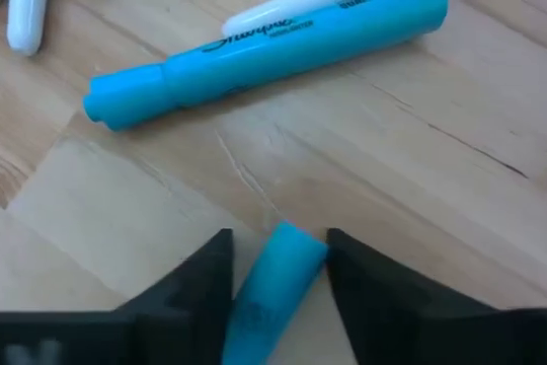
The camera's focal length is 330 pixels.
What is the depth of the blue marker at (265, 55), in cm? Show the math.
Actual span ≈ 1.6 cm
Opposite edges: (257, 28), (273, 81)
Span in the image = √((273 - 257)² + (81 - 28)²) = 55 px
Distance = focal length · actual span / span in the image = 330 · 1.6 / 55 = 9.6 cm
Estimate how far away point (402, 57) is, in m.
0.111
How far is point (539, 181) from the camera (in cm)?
10.4
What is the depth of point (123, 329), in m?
0.035
